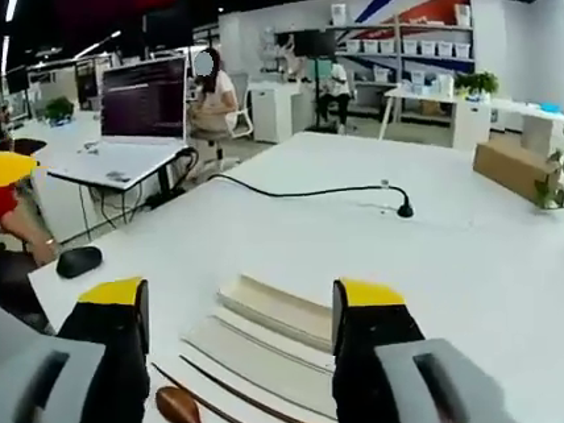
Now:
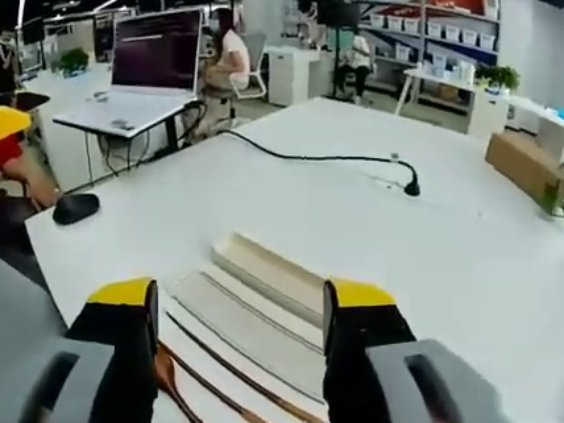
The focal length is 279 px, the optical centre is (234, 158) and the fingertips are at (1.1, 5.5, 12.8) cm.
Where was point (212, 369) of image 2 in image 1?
[234, 405]
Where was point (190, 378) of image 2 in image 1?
[214, 416]
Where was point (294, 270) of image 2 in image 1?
[302, 304]
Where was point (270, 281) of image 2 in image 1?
[280, 317]
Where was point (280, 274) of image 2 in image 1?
[288, 310]
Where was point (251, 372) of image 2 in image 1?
[271, 403]
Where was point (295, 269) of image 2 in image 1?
[303, 303]
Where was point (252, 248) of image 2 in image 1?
[259, 288]
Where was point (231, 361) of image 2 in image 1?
[251, 395]
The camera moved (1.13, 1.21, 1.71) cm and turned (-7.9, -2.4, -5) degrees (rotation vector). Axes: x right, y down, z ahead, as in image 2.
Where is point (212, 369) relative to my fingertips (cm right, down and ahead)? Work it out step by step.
Same point in image 1: (234, 405)
Lens distortion: too large to triangulate
Depth ≈ 22.9 cm
Right of the camera ≈ -2.2 cm
Down from the camera ≈ 22.0 cm
From the fingertips = (right, down, depth) − fingertips = (-2.2, 22.0, 22.9) − (1.1, 5.5, 12.8) = (-3.3, 16.5, 10.1) cm
Between the fingers? no
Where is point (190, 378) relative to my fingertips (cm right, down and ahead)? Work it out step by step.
Same point in image 1: (214, 416)
Lens distortion: too large to triangulate
Depth ≈ 21.8 cm
Right of the camera ≈ -4.5 cm
Down from the camera ≈ 22.7 cm
From the fingertips = (right, down, depth) − fingertips = (-4.5, 22.7, 21.8) − (1.1, 5.5, 12.8) = (-5.6, 17.2, 9.0) cm
Between the fingers? no
